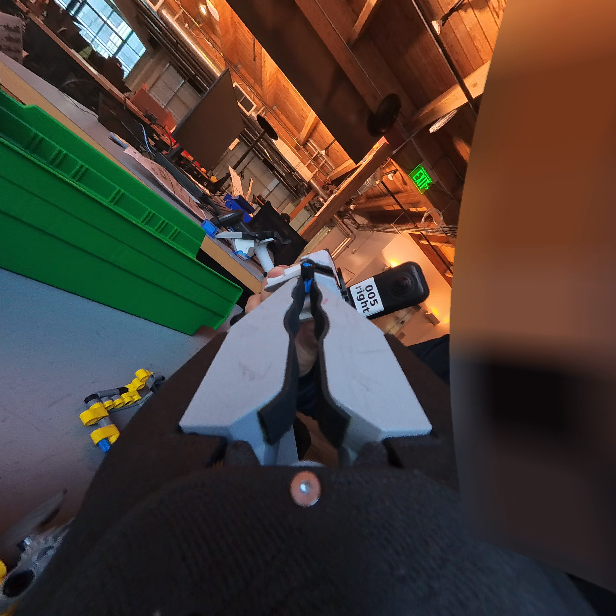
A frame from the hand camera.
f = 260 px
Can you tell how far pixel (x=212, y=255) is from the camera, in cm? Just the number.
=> 58.5
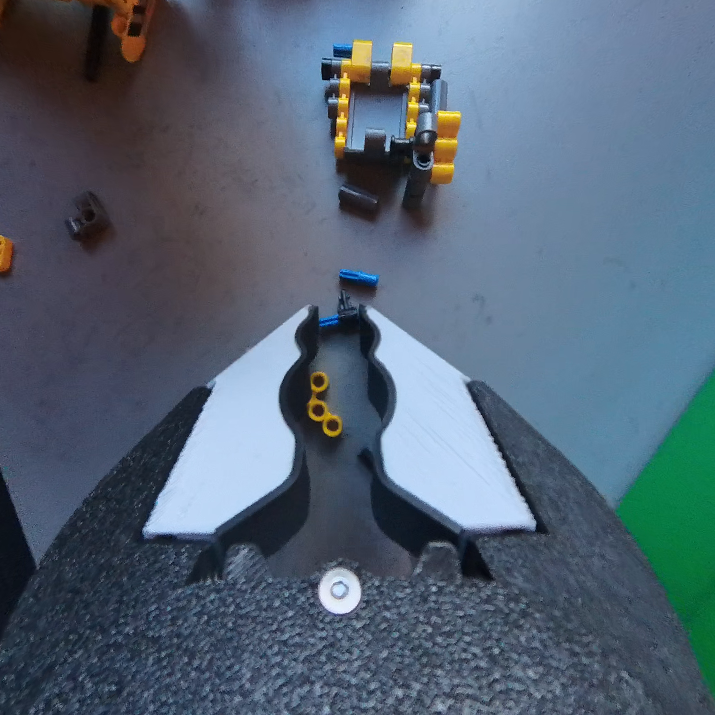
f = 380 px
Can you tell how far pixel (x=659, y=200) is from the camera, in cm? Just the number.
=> 15.6
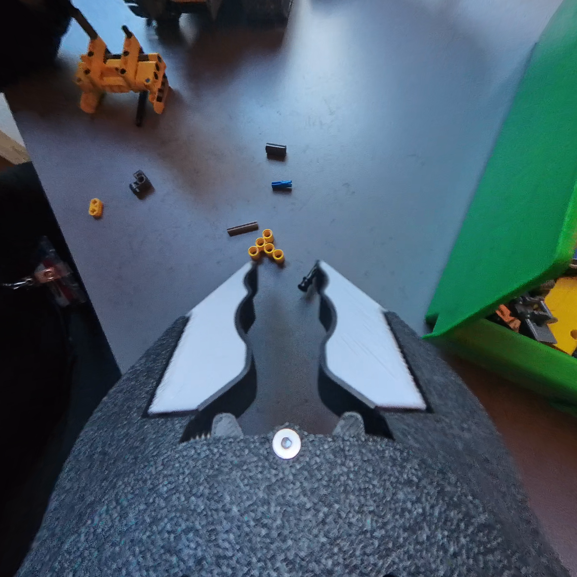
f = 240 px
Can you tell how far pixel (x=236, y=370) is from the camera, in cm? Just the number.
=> 7.2
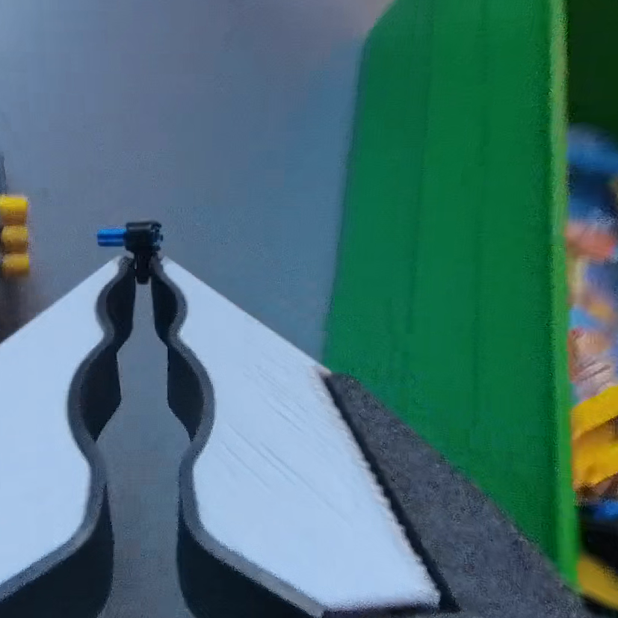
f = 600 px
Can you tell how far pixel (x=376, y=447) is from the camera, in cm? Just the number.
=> 8.8
